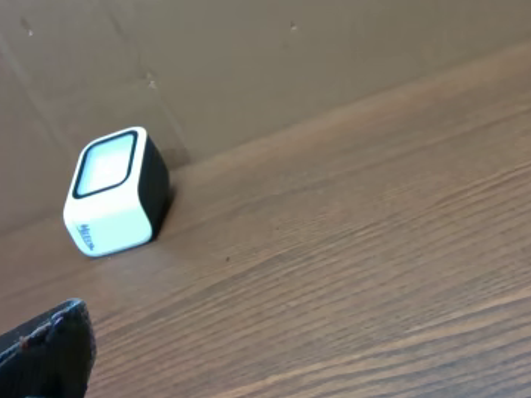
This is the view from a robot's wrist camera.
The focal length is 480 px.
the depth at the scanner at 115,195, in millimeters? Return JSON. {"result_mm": 493}
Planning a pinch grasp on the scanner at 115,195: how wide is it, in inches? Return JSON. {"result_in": 4.5}
